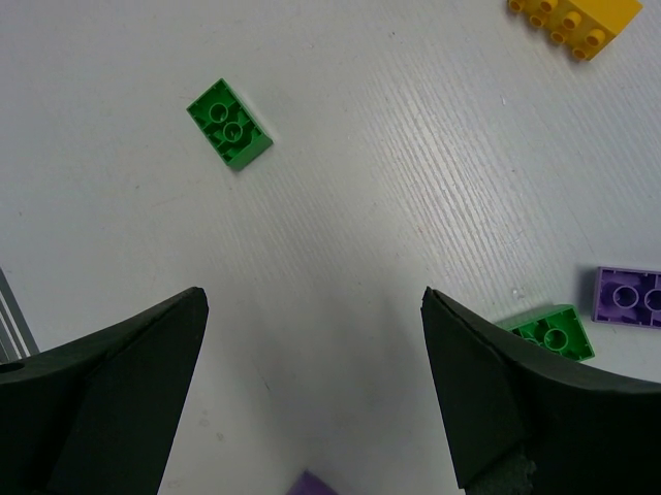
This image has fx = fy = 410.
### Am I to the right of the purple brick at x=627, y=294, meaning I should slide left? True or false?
False.

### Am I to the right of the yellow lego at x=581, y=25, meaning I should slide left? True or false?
False.

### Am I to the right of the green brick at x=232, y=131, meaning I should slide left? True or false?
True.

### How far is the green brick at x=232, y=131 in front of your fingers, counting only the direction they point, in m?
The forward distance from the fingertips along the approach axis to the green brick at x=232, y=131 is 0.147m.

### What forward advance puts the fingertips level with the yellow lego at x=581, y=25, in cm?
The axial distance from the jaws to the yellow lego at x=581, y=25 is 15.8cm.

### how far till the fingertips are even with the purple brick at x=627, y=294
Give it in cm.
The approach-axis offset between the TCP and the purple brick at x=627, y=294 is 4.3cm.

